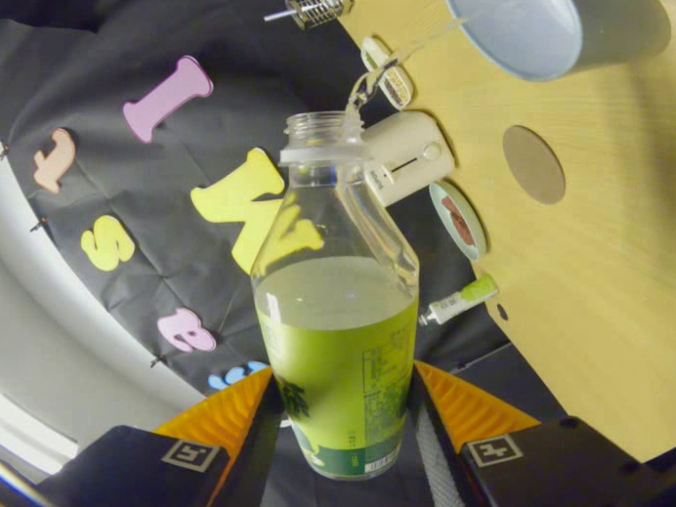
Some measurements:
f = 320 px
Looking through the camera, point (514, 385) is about 86.0 cm away.
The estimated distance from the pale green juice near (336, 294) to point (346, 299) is 0.3 cm.
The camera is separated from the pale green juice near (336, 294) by 9.3 cm.
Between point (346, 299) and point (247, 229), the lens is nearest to point (346, 299).
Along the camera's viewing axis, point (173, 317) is 104.1 cm out.
